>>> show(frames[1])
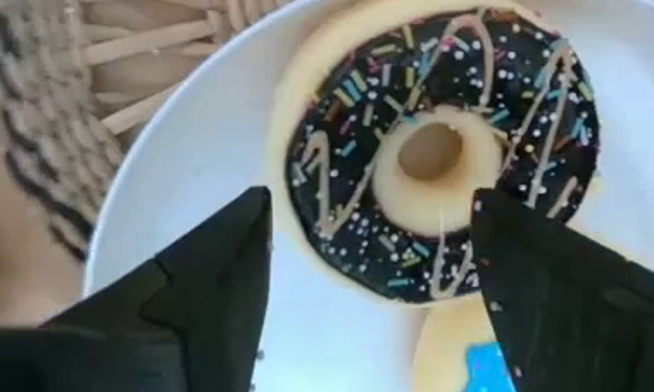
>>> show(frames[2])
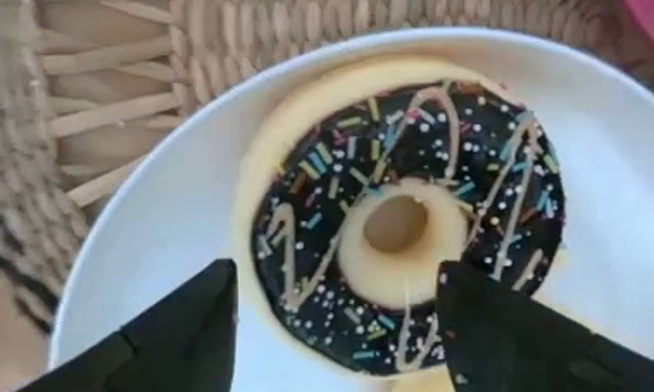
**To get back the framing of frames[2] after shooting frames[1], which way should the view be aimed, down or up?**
Up

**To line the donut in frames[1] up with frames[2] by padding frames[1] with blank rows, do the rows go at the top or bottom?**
Top

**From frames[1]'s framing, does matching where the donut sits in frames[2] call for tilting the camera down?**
No

